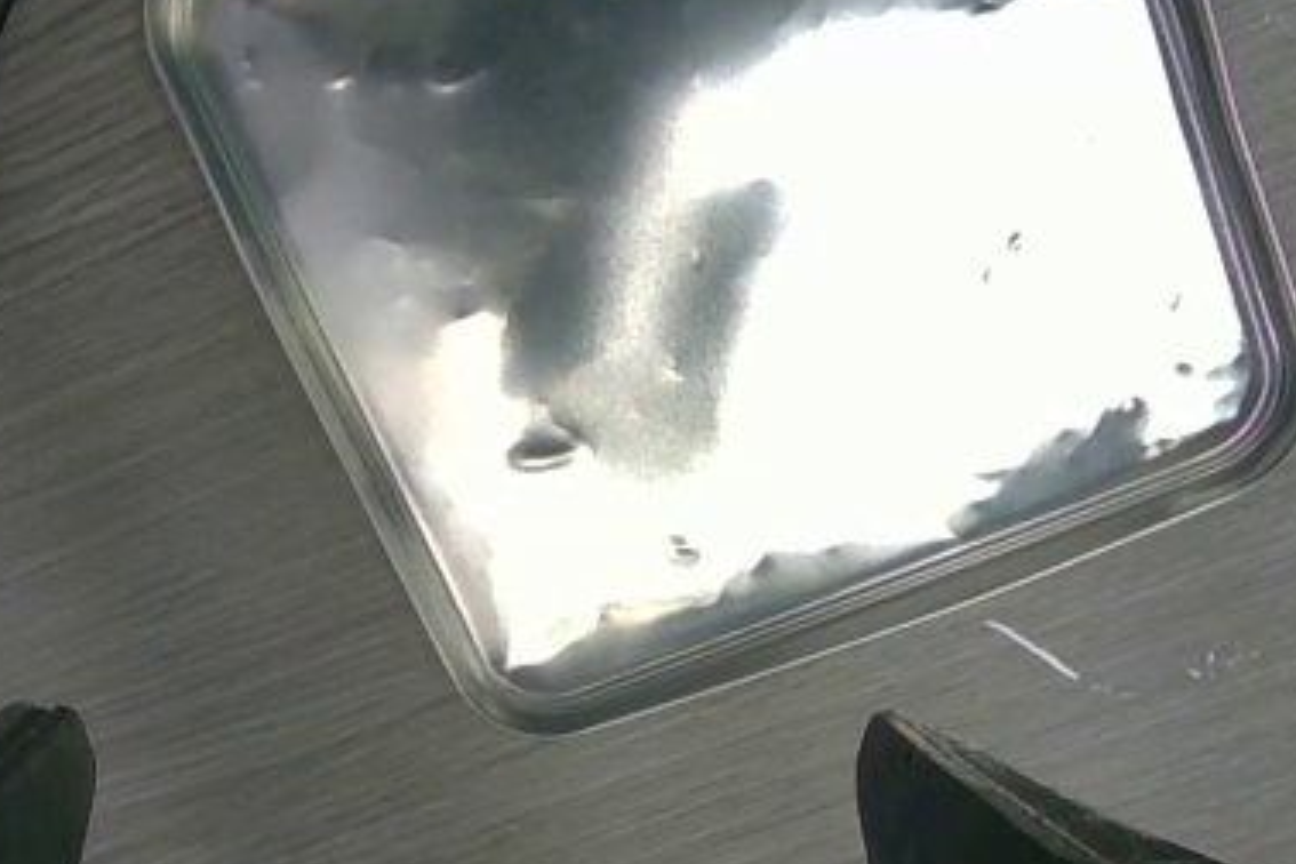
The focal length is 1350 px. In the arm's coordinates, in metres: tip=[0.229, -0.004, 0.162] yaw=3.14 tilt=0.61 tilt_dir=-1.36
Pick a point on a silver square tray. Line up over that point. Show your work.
Silver square tray: pixel (714, 132)
Spot straight below the gripper: (578, 460)
Error right in the picture: about 0.026 m
Error up in the picture: about 0.067 m
Picture right, in the arm's axes = (cos(yaw), sin(yaw)) = (cos(3.14), sin(3.14)) = (-1.000, 0.002)
Picture up, in the arm's axes = (-sin(yaw), cos(yaw)) = (-0.002, -1.000)
Move = error right * picture right + error up * picture up = 0.026 * (-1.000, 0.002) + 0.067 * (-0.002, -1.000) = (-0.026, -0.067) m
Goal = tip + move = (0.229, -0.004) + (-0.026, -0.067) = (0.203, -0.071) m
Distance to move = sqrt((-0.026)^2 + (-0.067)^2) = 0.072 m
Lined up to begin with (within 0.02 m)? 0.072 >= 0.02, so no
